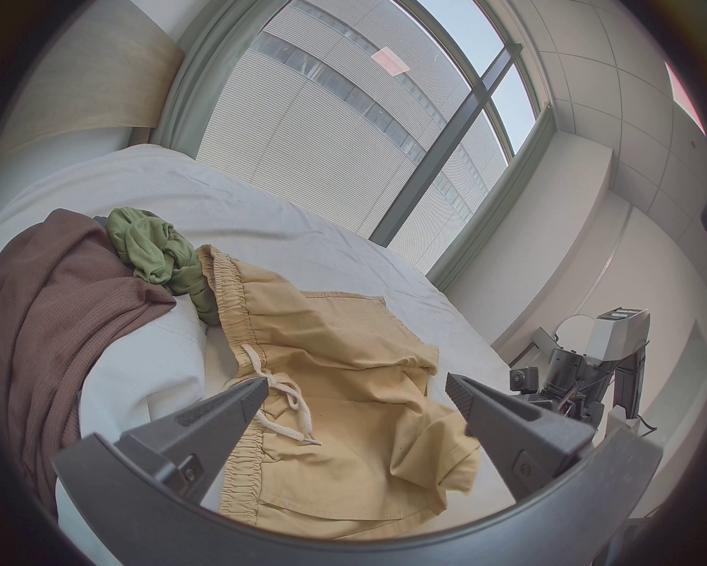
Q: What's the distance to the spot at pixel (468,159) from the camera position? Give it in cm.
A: About 132.5 centimetres
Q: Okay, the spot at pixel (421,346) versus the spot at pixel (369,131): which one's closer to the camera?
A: The spot at pixel (421,346)
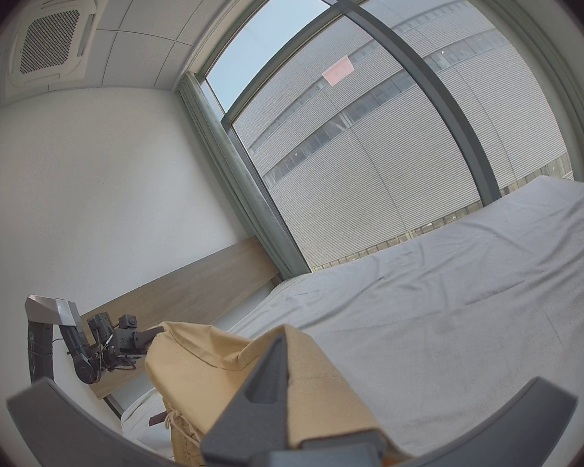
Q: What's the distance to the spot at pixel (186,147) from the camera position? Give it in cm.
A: About 145.1 centimetres
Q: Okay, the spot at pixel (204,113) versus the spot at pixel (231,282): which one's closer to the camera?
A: The spot at pixel (231,282)
